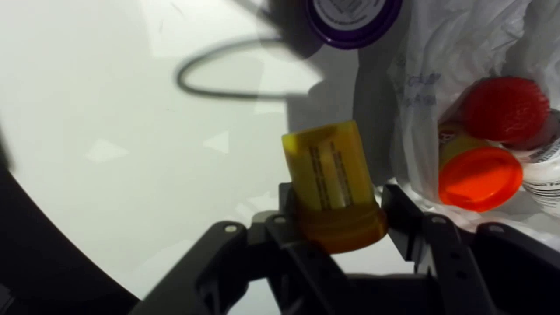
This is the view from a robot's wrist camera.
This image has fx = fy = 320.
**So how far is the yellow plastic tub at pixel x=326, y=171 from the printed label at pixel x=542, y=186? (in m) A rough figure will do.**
Looks like 0.19 meters.

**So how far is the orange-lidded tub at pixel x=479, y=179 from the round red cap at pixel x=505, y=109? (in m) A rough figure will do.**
Looks like 0.05 meters.

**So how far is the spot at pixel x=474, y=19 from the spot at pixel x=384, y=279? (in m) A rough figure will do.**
Looks like 0.18 meters.

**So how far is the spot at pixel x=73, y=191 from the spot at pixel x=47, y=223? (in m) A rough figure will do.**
Looks like 0.06 meters.

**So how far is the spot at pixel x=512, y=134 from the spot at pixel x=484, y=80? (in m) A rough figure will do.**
Looks like 0.04 meters.

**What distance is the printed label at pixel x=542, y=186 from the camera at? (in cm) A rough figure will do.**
About 23 centimeters.

